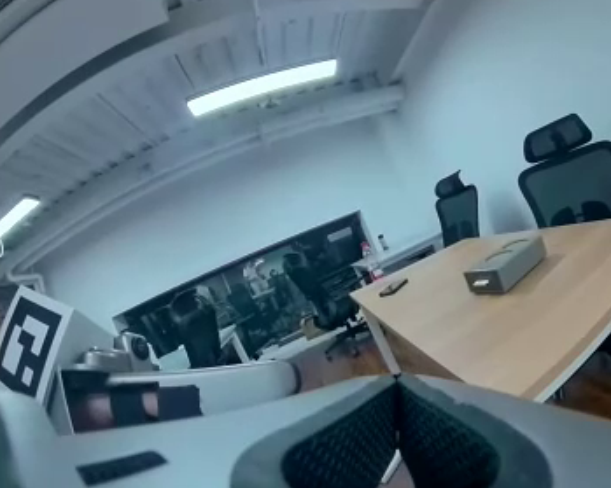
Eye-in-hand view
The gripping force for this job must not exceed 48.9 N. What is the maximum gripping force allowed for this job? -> 48.9 N
Where along the depth axis is the box at pixel <503, 266>, counting from the camera? Report lengths in meters. -> approx. 0.5 m
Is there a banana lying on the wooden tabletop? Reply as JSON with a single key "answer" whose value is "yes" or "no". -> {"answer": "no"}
Depth estimate for the point at <578, 112>, please. Report lengths in meters. -> approx. 0.9 m
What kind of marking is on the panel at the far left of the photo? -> A black-and-white square marker pattern
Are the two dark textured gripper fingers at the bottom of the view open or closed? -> Closed, tips together
Find the depth of the point at <501, 125>. Report lengths in meters. -> approx. 1.5 m
